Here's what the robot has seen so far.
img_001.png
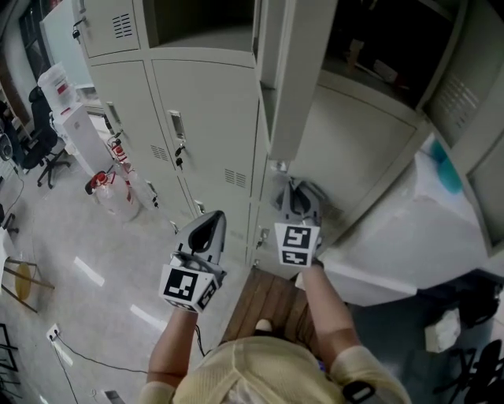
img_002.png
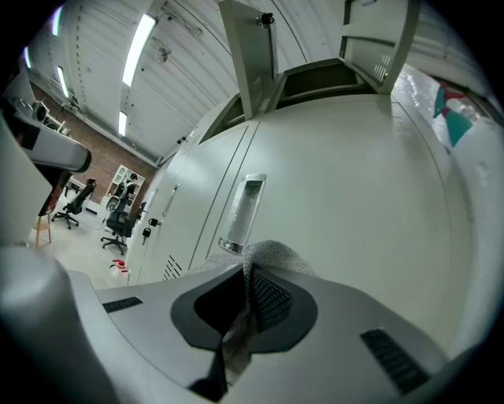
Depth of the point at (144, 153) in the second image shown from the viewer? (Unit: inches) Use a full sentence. The camera is separated from the point at (144, 153) in the second image shown by 126.6 in.
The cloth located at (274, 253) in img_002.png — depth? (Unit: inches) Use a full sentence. The cloth located at (274, 253) in img_002.png appears at a camera distance of 3.9 in.
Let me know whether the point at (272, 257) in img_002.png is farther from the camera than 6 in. no
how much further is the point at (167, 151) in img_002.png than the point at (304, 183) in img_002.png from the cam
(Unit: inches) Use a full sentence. The range offset of the point at (167, 151) in img_002.png beyond the point at (304, 183) in img_002.png is 124.6 in.
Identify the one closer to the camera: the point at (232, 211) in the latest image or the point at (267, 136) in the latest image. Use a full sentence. Of the point at (232, 211) in the latest image and the point at (267, 136) in the latest image, the lower depth value goes to the point at (232, 211) in the latest image.
